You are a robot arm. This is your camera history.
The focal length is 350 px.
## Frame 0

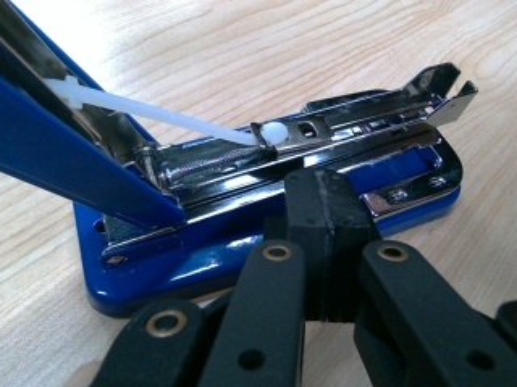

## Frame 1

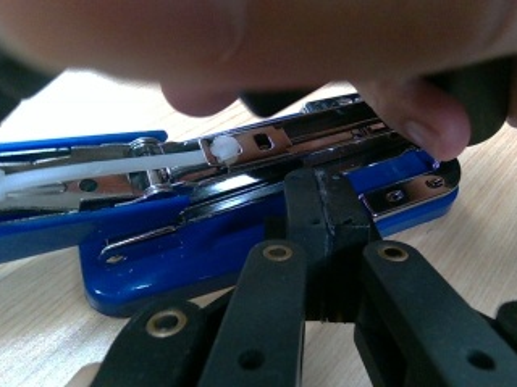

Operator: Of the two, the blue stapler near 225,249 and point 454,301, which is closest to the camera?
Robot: Point 454,301, I think.
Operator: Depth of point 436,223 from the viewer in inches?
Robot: It's 5.1 in away.
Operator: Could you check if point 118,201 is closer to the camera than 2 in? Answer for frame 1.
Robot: Nope.
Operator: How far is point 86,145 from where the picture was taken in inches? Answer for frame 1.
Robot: I'd estimate 3.6 in.
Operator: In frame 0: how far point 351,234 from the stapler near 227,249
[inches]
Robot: It's about 1.8 in.
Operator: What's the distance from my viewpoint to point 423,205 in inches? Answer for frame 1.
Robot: Point 423,205 sits about 4.7 in away.
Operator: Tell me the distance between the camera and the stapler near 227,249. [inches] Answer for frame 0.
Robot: Maybe 4.1 in.
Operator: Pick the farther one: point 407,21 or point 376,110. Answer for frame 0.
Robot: point 407,21
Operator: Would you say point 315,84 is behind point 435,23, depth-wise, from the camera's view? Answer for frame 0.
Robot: Nope.
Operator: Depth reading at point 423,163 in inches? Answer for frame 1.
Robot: Approximately 4.9 in.
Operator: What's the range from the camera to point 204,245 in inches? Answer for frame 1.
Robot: That's 4.1 in.
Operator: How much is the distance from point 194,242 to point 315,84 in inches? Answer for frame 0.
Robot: Estimated: 4.1 in.
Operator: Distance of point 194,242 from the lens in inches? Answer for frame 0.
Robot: 4.1 in, roughly.
